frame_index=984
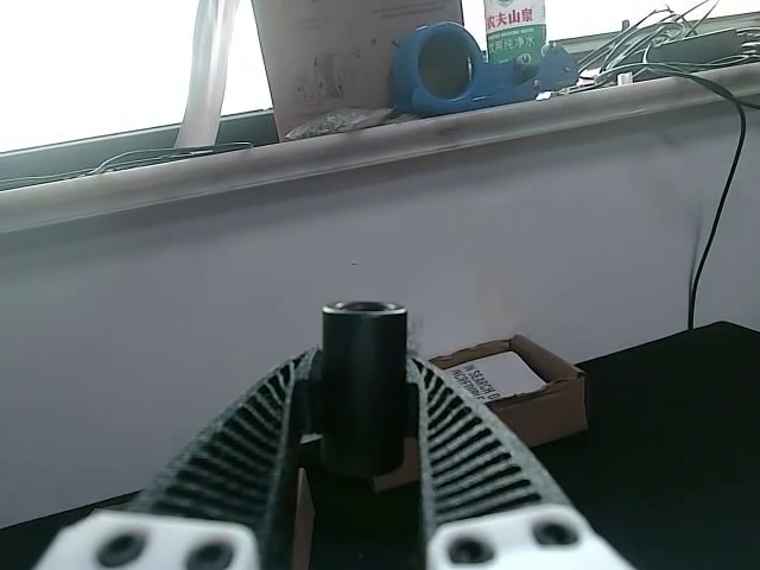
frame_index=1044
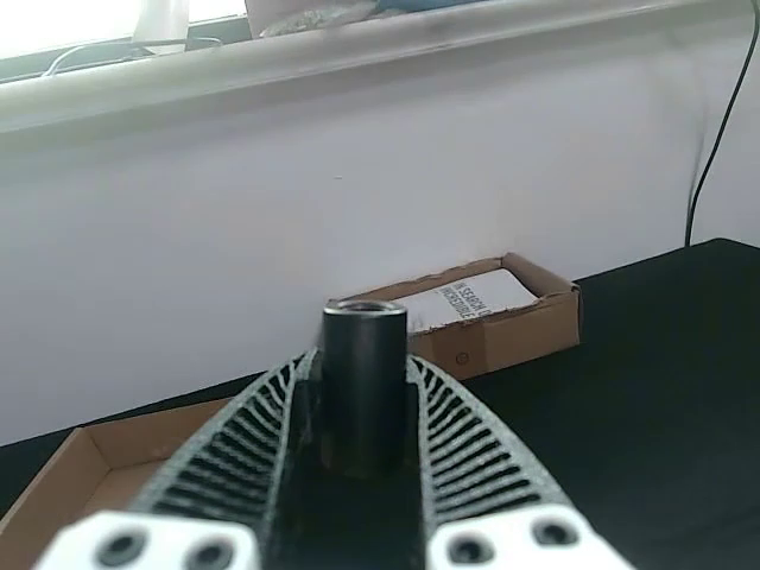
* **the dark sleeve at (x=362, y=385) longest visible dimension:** 41 mm
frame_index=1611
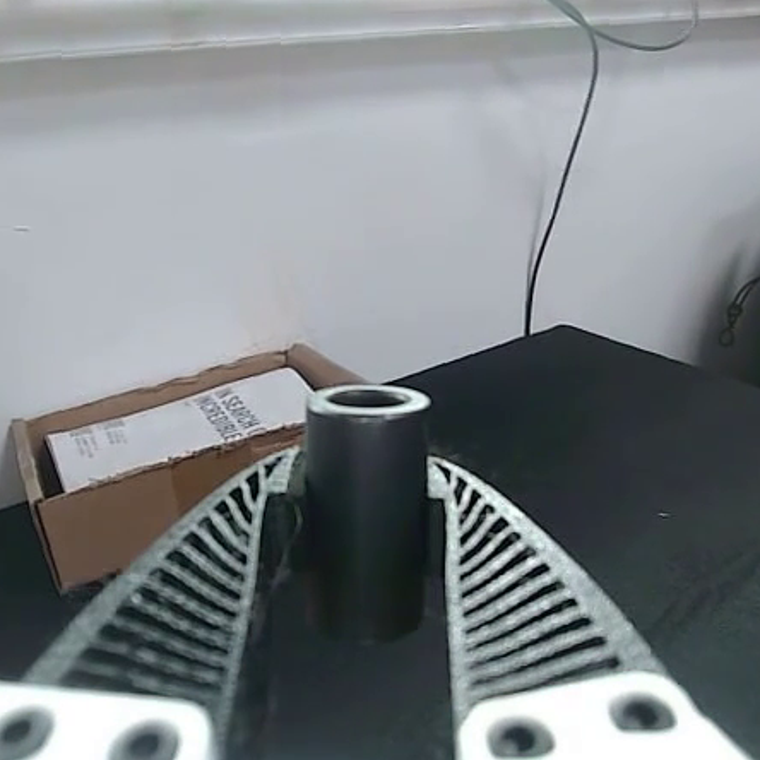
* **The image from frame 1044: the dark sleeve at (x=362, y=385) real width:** 20 mm
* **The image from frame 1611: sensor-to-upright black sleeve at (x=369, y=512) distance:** 119 mm
